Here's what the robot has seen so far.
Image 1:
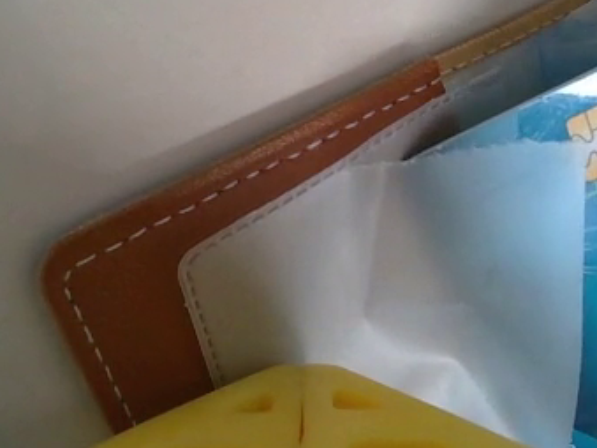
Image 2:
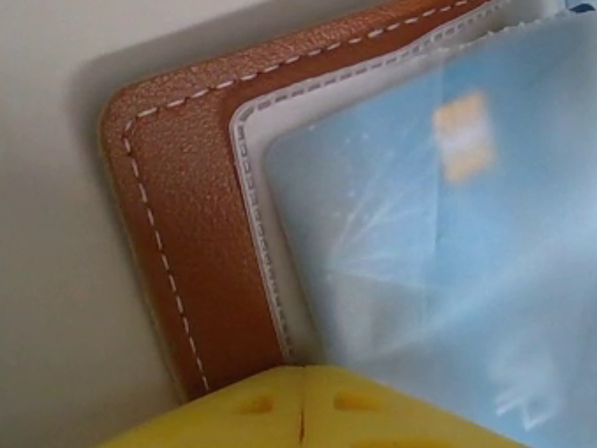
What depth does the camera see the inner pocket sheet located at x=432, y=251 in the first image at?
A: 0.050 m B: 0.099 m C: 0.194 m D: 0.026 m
B: 0.099 m
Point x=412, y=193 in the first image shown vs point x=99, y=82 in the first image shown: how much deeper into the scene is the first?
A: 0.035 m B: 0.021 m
B: 0.021 m
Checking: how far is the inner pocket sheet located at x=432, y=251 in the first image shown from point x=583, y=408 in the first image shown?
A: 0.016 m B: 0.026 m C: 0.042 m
C: 0.042 m
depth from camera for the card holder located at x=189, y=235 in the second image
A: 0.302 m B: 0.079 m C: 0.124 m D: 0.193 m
B: 0.079 m
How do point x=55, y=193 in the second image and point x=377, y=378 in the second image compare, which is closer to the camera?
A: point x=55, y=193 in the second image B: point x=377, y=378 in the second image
A: point x=55, y=193 in the second image
